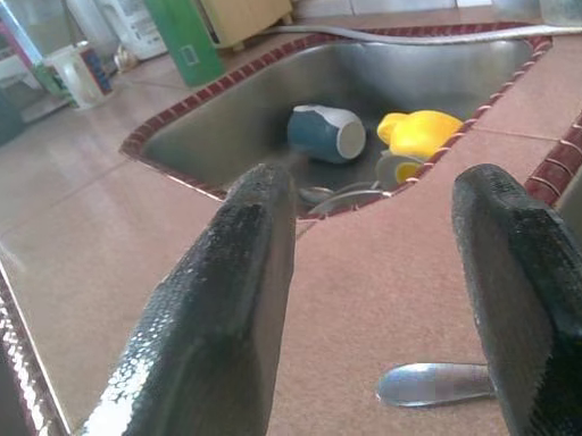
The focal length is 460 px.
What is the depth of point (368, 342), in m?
0.20
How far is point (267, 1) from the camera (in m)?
0.74
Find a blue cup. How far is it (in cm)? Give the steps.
Pixel: (330, 134)
Endpoints: (288, 128), (365, 140)
Apparent size = √((365 - 288)² + (140 - 128)²) = 78 px
True size ≈ 11.3 cm
Distance from the camera = focal length · true size / apparent size = 460 · 11.3 / 78 = 66.6 cm
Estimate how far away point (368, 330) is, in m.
0.20
